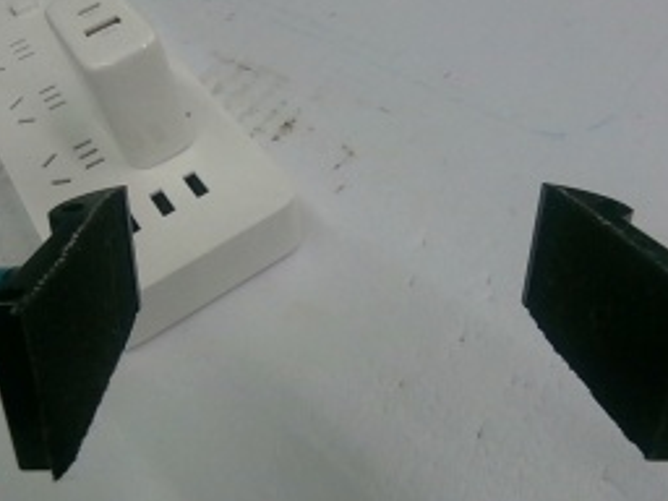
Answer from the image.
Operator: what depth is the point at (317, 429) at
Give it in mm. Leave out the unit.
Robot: 185
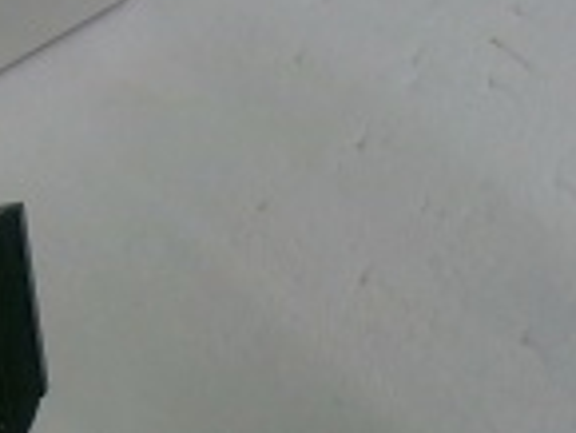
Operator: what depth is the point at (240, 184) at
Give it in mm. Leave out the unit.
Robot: 204
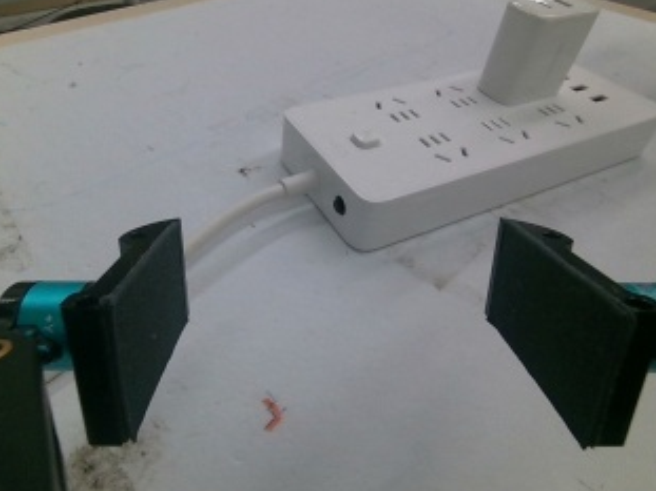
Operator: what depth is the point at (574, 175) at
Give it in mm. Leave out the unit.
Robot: 264
